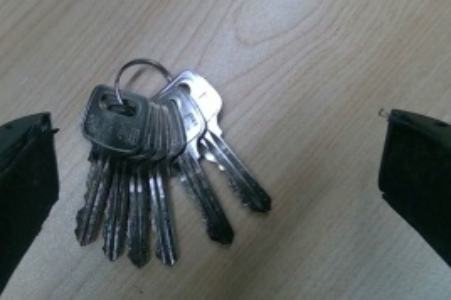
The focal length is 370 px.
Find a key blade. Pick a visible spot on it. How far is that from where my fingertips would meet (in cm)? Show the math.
Where the fingertips would meet: at (211, 130), depth ≈ 11.4 cm
Key blade: at (248, 189), depth ≈ 11.5 cm
Ahead = object depth − fingertip depth = 11.5 − 11.4 = 0.1 cm
Right of the fingertips ≈ 1.2 cm
Down from the fingertips ≈ 1.9 cm
Total distance = √(ahead² + right² + down²) = √(0.1² + 1.2² + 1.9²) = 2.2 cm
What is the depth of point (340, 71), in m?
0.121
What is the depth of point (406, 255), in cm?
10.8
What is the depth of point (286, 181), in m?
0.115
